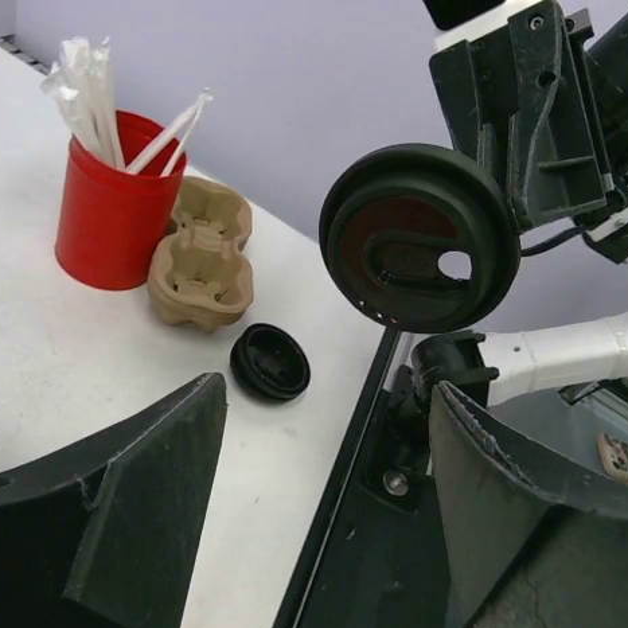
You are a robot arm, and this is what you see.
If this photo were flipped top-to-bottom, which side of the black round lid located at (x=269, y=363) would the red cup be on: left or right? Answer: left
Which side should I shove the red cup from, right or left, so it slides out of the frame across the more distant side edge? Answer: left
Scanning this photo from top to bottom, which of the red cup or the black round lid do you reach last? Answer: the black round lid
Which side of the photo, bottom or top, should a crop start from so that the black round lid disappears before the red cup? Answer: bottom
